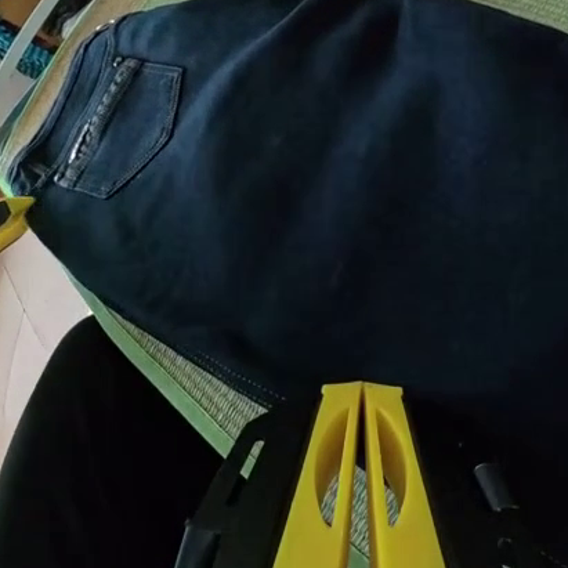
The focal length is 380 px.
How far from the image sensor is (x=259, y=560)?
6.0 centimetres

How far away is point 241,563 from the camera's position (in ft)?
0.19

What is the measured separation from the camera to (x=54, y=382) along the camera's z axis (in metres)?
0.33

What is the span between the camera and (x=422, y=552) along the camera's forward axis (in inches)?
2.27

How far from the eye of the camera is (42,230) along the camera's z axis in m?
0.39

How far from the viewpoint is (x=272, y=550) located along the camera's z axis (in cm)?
6.2
